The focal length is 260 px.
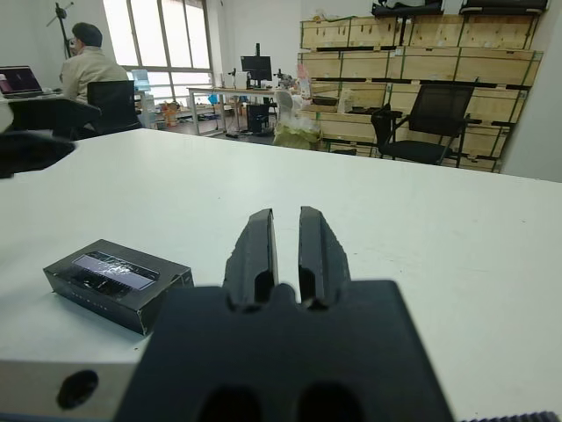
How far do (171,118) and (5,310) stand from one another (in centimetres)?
498.5

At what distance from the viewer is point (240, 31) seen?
4.381m

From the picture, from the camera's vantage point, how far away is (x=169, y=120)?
443.2cm

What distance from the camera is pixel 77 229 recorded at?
0.321m

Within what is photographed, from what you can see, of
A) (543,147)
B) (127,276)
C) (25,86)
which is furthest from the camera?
(25,86)

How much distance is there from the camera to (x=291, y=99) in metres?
2.701

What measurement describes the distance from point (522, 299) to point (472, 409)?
133 millimetres

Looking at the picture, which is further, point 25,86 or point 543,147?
point 25,86

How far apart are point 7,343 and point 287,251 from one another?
23.7cm

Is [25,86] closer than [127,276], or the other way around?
[127,276]

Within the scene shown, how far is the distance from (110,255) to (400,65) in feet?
9.124

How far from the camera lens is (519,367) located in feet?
0.558

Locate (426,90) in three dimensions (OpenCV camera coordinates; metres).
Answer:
(1.117, -1.105, 2.132)

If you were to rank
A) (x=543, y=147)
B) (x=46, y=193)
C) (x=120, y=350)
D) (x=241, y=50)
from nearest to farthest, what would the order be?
(x=120, y=350), (x=46, y=193), (x=543, y=147), (x=241, y=50)

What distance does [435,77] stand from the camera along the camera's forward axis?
86.74 inches

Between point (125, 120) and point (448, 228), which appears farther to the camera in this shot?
point (125, 120)

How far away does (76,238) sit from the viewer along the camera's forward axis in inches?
11.88

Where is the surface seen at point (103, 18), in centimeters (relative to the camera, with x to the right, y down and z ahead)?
(-268.5, -297.8, 362.0)

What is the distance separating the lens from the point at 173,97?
4905 millimetres

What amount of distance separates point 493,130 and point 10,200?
111.35 inches

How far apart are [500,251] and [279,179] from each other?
0.350 meters

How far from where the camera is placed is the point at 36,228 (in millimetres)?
320

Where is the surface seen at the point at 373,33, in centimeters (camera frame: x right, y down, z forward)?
(82.0, -188.7, 254.8)
